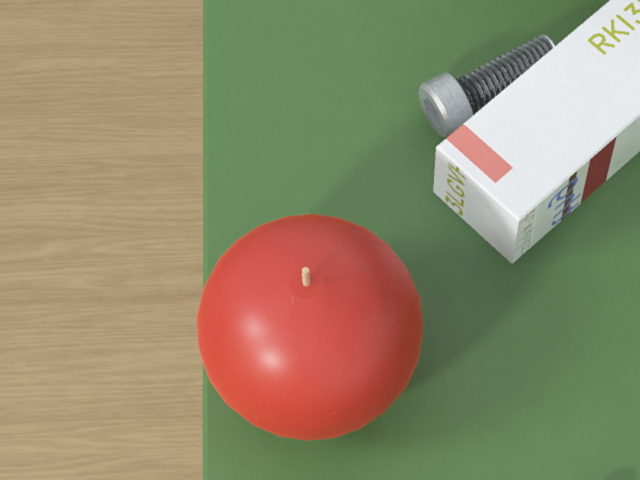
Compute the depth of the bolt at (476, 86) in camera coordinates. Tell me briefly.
That's 728 mm.
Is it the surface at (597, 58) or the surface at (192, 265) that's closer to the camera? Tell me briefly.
Looks like the surface at (597, 58).
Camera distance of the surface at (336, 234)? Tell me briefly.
It's roughly 643 mm from the lens.
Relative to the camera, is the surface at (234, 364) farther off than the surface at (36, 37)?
No
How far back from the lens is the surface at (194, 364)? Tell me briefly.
Maybe 1424 mm.
